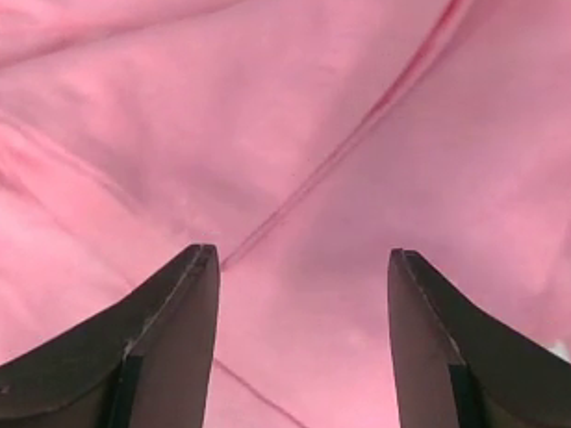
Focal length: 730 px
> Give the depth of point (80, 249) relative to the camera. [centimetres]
It's about 25.1 cm away.
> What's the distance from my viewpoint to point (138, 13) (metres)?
Estimated at 0.227 m.
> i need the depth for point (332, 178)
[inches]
Looks like 9.0 in.
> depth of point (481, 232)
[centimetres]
It's roughly 22.6 cm from the lens.
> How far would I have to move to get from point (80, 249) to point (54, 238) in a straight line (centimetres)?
Somewhere around 1.0 cm.
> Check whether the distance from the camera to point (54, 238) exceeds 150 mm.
Yep
